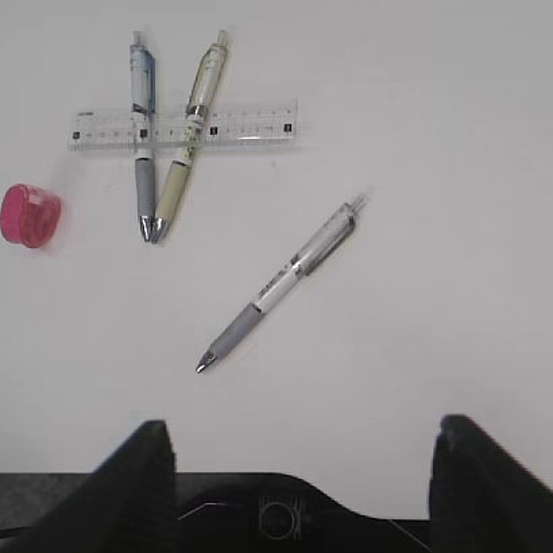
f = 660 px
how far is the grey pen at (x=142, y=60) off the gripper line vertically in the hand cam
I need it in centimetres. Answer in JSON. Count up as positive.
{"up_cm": 3.3}

